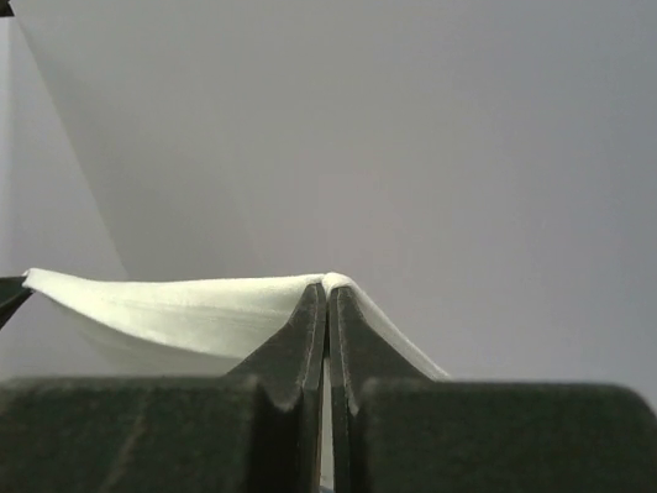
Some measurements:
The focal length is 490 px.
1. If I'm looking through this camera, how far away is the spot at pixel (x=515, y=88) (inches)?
Approx. 15.6 in
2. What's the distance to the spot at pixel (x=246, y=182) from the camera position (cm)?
Approx. 64.1 cm
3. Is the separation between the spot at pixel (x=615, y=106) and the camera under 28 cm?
No
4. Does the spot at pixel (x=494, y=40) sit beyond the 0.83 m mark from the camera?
No
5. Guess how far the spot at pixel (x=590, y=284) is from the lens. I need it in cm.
Approx. 42.1 cm
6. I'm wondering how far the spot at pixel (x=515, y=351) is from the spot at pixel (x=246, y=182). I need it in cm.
Approx. 38.5 cm
